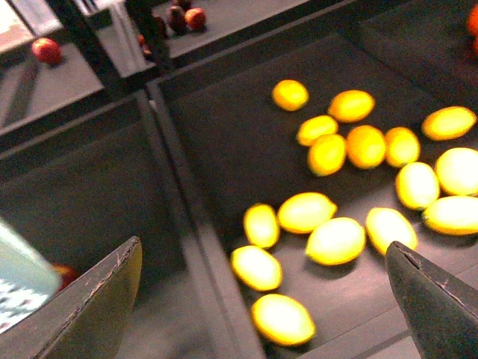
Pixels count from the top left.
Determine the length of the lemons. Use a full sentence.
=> Along its longest axis, the lemons measure 3.6 inches.
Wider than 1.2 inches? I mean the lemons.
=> Yes
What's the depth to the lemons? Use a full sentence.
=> The camera's distance to the lemons comes out to 16.6 inches.
